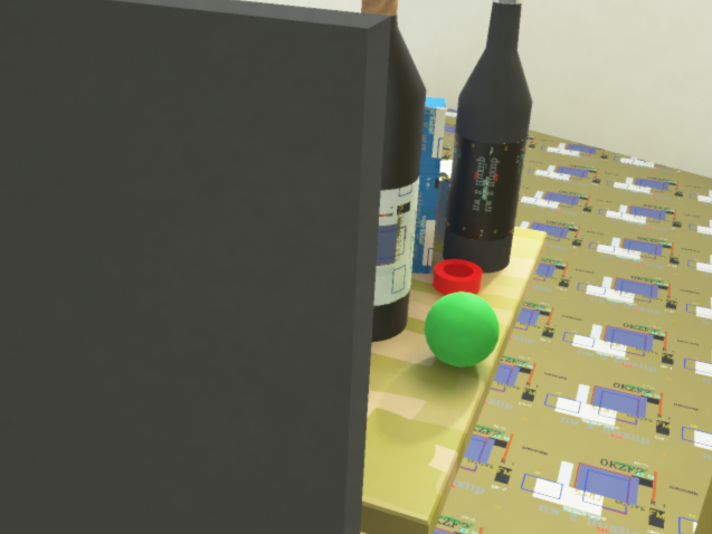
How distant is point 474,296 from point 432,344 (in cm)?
5.7

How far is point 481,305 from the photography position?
721 millimetres

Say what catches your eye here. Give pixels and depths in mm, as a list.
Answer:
- bottle (490, 143): 840 mm
- ball (462, 330): 708 mm

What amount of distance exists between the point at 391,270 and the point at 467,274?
0.165 meters

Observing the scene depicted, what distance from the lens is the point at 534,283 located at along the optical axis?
2877 millimetres

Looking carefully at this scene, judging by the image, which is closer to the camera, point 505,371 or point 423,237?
point 423,237

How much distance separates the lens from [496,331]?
72.3 cm

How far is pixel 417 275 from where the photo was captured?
35.40 inches

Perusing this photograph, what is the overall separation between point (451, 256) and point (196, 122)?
2.245ft

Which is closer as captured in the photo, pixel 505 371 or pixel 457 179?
pixel 457 179

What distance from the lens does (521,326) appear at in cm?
261.6

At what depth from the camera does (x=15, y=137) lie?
282mm

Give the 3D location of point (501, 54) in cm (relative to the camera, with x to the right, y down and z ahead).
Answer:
(14.4, -21.2, 81.9)

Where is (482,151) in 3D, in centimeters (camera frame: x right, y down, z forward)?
(13.0, -11.9, 84.6)

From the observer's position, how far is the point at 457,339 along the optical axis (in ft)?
2.325

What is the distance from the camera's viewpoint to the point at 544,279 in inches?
114.26

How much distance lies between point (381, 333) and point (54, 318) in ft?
1.587

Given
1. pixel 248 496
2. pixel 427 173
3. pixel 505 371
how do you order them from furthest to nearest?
1. pixel 505 371
2. pixel 427 173
3. pixel 248 496
